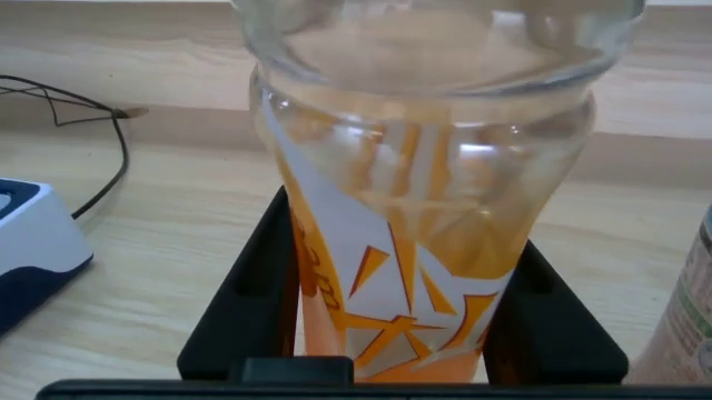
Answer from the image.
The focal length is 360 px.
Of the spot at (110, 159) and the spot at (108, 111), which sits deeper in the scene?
the spot at (108, 111)

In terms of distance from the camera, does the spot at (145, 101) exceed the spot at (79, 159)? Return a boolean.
true

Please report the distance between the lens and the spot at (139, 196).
~0.358 m

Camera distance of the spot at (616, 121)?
~0.453 m

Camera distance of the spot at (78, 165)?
~0.412 m

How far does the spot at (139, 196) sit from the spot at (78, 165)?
~0.122 m

